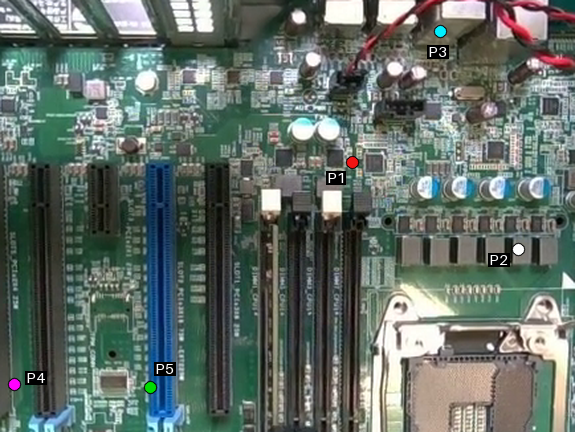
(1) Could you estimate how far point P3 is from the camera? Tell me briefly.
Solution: From where the picture was taken, point P3 is about 185 mm away.
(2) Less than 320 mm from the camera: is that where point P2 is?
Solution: Yes.
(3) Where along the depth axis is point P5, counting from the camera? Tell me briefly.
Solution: The range from the camera to point P5 is 182 mm.
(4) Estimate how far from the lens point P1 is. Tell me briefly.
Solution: Point P1 sits 198 mm from the camera.
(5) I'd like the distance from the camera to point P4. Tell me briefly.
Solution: The camera sees point P4 at a depth of 183 mm.
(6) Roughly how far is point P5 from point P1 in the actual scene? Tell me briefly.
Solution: The estimated distance from point P1 to point P5 is 111 mm.
